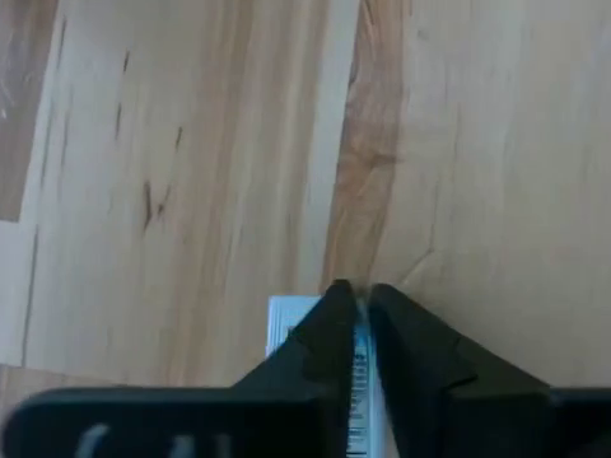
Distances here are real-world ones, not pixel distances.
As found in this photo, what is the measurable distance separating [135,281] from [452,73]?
9.1 cm

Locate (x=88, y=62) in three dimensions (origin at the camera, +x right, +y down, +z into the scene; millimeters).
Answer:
(-54, -42, 106)

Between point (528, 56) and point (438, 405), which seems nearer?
point (438, 405)

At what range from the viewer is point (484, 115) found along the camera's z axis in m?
0.09

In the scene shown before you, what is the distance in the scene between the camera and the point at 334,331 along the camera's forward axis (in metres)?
0.07

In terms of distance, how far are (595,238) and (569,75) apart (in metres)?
0.04

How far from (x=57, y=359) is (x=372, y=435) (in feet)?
0.26

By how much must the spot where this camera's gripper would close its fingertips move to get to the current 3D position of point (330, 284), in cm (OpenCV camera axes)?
(-1.0, -0.7, -1.1)

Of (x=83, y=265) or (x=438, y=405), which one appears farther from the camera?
(x=83, y=265)

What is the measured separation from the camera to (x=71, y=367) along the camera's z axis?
0.11 metres

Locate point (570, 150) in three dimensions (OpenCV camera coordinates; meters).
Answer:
(0.061, -0.018, 0.090)

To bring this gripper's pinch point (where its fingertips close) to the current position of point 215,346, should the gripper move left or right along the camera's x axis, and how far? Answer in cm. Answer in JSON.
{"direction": "left", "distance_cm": 3.8}

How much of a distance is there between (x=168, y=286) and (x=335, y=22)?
75 millimetres

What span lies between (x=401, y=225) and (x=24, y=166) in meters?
0.10

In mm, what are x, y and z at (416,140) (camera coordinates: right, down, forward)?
(26, -21, 95)

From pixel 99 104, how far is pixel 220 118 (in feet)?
0.10

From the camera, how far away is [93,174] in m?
0.10

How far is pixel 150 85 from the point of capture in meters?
0.10

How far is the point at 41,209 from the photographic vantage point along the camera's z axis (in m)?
0.11

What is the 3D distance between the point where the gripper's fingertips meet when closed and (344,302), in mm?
21

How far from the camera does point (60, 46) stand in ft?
0.35

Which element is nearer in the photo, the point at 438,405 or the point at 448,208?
the point at 438,405

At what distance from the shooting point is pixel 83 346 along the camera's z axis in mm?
105

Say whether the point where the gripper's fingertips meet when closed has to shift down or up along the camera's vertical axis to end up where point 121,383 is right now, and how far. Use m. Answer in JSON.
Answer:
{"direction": "down", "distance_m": 0.018}

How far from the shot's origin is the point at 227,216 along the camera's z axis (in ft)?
0.33
